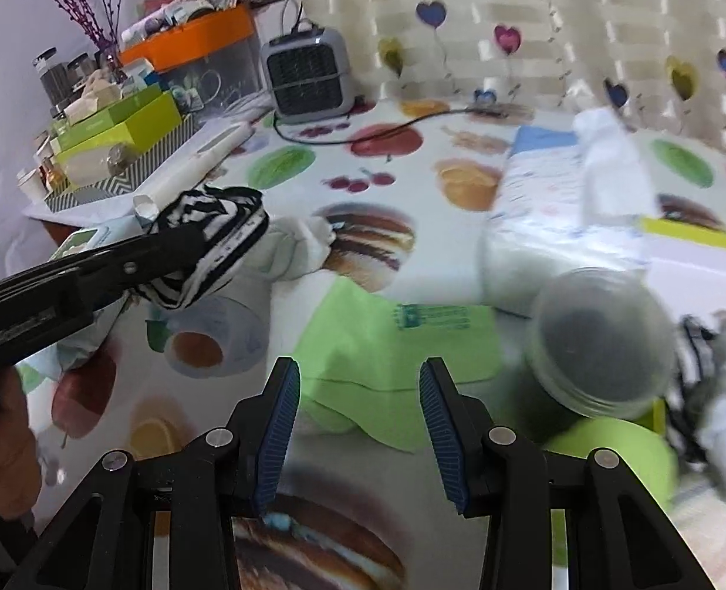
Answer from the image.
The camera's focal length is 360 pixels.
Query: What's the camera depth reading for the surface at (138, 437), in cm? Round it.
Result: 19
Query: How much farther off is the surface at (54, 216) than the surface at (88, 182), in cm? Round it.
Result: 8
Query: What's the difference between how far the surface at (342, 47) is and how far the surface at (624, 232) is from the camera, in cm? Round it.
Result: 26
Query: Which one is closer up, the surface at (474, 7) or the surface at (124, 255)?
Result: surface at (124, 255)
